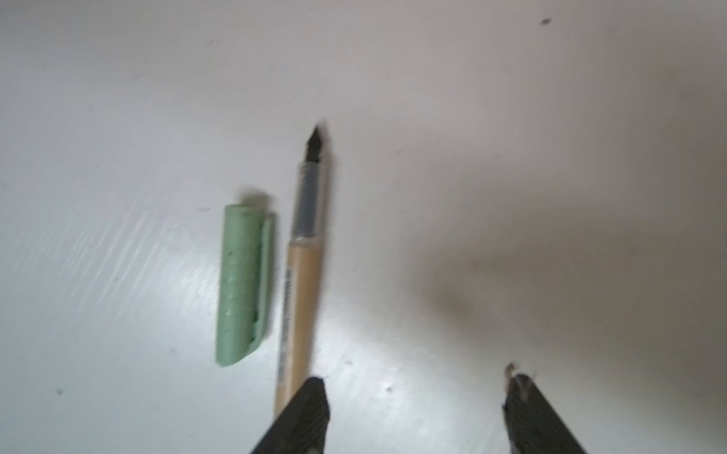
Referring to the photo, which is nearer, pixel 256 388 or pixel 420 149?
pixel 420 149

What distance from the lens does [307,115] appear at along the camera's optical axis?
0.15 meters

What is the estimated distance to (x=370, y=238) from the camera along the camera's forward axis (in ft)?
0.50

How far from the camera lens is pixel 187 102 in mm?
158

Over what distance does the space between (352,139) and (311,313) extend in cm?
6.8

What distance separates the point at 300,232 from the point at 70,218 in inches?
3.79

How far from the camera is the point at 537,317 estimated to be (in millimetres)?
145

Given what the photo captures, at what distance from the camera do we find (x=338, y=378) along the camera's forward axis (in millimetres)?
159

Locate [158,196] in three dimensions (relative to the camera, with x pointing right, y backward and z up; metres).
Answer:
(-0.082, -0.164, 0.013)

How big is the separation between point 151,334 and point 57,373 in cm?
4.1

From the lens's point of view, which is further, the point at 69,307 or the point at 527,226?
the point at 69,307

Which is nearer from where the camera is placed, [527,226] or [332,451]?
[527,226]

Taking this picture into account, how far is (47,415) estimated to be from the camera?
0.18 metres

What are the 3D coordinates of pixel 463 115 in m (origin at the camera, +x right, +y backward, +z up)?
(0.042, -0.141, 0.043)

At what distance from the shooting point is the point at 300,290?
152mm

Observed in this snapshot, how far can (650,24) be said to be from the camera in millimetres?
127

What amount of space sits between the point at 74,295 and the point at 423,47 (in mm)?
172

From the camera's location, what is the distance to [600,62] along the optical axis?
5.17 inches

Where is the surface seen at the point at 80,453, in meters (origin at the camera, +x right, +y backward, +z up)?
(-0.113, -0.179, -0.085)

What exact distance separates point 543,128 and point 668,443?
0.434 feet

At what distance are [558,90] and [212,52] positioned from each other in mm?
143
